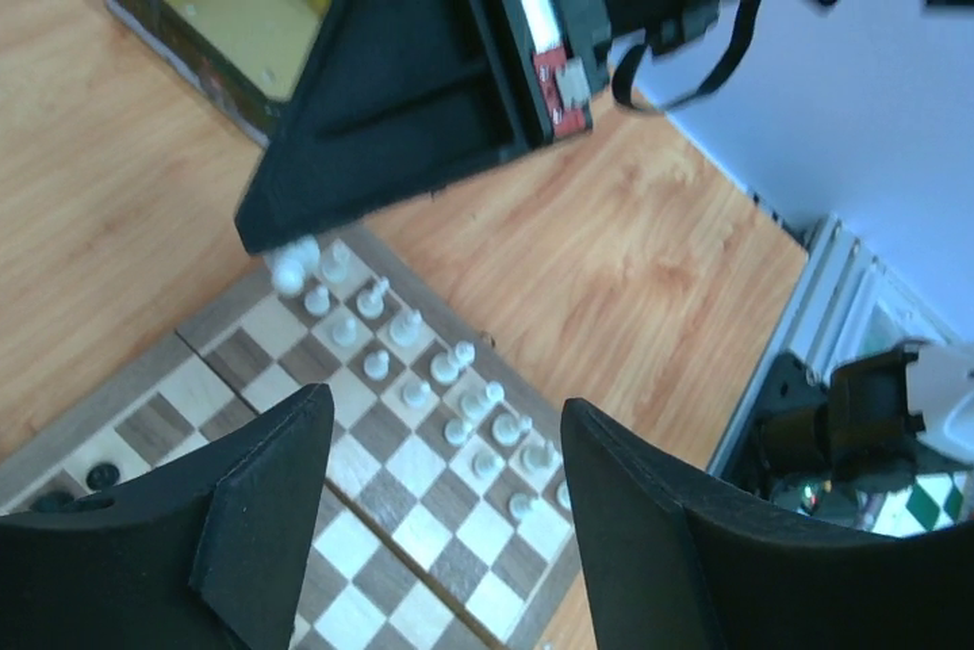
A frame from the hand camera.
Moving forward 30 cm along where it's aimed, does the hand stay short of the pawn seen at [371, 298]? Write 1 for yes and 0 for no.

0

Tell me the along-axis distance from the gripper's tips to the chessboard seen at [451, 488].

79 mm

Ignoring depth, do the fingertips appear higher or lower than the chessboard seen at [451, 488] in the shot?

higher

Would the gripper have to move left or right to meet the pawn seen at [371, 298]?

left

